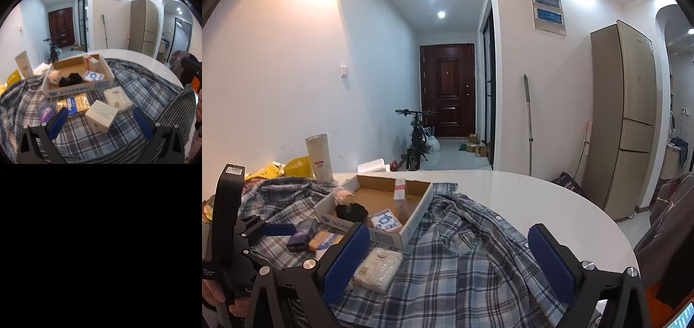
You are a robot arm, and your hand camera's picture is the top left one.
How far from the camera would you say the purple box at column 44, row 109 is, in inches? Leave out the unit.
6.3
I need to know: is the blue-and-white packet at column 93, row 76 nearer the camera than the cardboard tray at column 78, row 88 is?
no
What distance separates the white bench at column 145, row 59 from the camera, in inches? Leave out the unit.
18.2
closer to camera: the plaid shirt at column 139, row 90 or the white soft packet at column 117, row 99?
white soft packet
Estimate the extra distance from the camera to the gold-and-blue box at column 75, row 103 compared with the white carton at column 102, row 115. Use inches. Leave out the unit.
2.1
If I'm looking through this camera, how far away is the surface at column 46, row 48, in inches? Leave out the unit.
78.5
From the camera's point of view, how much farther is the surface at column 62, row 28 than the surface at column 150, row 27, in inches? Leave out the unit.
62.6
